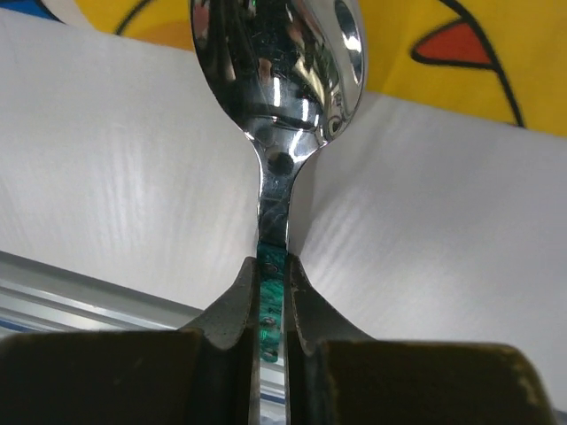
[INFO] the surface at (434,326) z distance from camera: 17.2cm
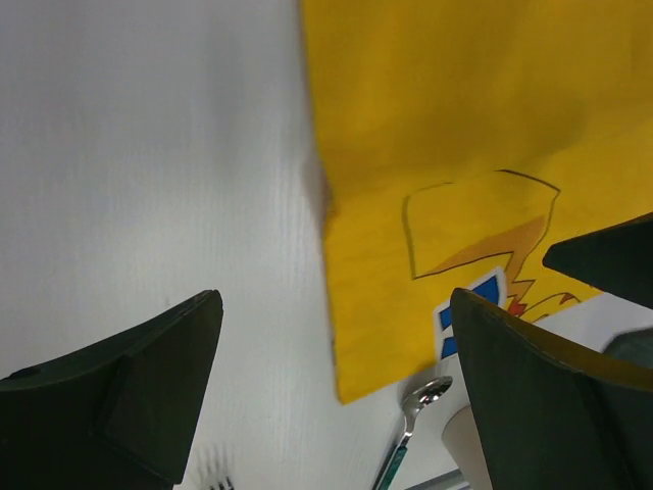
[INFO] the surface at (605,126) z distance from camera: 33.3cm
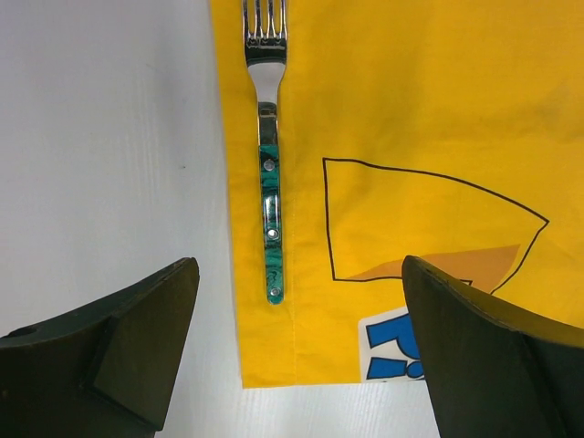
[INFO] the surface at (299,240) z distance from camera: 24.5cm
